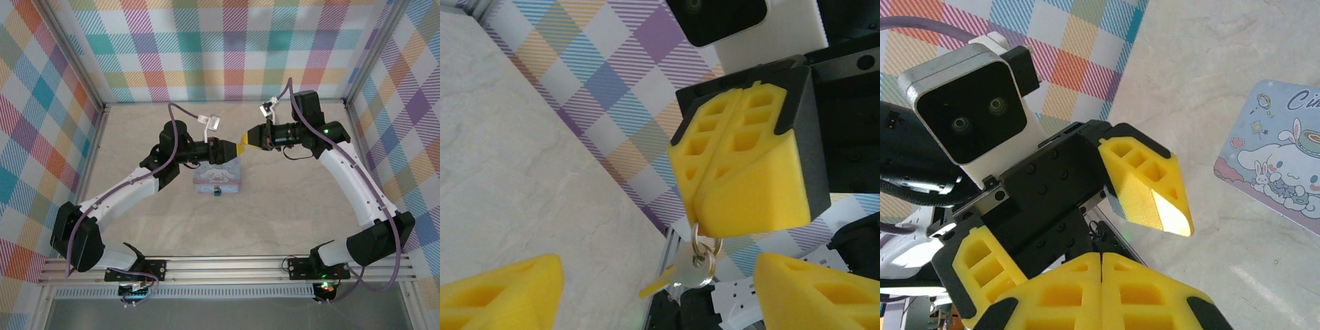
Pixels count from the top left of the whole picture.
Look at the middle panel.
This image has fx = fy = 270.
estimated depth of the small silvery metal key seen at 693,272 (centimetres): 8.3
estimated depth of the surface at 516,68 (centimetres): 62.7
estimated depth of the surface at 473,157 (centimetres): 41.5
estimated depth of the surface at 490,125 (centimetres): 47.6
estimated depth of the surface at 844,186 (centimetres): 12.4
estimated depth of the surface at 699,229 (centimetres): 8.6
